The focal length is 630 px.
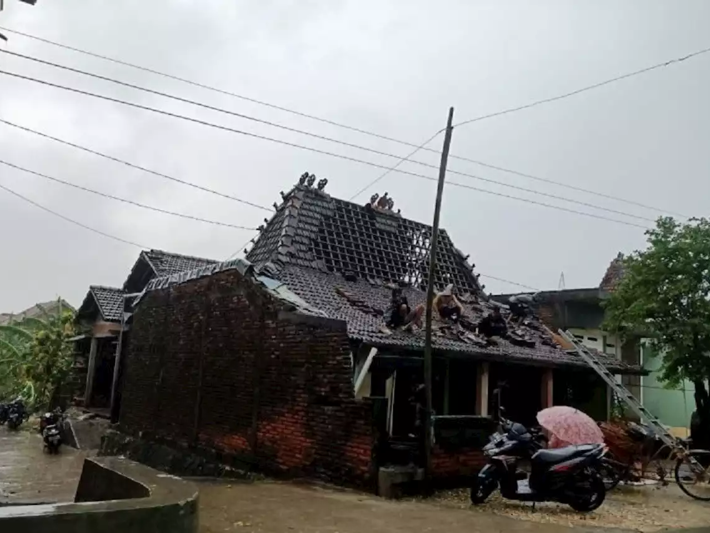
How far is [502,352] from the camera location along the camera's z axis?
1158 centimetres

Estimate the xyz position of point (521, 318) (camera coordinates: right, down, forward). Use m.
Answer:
(3.97, 1.24, 15.12)

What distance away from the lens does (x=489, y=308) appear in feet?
51.7

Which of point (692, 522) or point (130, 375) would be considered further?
point (130, 375)

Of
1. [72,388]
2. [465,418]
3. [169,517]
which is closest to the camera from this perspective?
[169,517]

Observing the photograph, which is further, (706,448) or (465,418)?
(706,448)

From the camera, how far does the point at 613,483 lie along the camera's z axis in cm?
971

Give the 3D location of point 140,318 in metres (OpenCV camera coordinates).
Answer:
(-5.25, 1.27, 15.38)

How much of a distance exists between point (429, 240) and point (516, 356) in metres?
5.41

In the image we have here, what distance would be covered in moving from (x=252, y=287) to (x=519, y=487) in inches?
214

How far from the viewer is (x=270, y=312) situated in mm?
10579

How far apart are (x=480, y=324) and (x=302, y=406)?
14.7 ft

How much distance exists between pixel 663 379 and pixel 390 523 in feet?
35.3

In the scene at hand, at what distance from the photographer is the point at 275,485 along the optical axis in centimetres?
931

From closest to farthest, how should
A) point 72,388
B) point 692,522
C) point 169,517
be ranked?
point 169,517 < point 692,522 < point 72,388

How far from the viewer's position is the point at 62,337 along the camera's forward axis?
22.9 metres

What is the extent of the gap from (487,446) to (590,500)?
1.39m

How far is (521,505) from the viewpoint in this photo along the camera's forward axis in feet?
27.4

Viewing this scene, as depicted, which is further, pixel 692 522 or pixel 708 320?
pixel 708 320

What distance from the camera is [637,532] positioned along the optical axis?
7019 millimetres

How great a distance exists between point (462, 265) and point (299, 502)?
406 inches

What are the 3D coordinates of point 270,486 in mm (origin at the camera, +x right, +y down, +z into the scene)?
(-1233, 3195, 9175)

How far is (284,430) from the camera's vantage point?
1009 cm
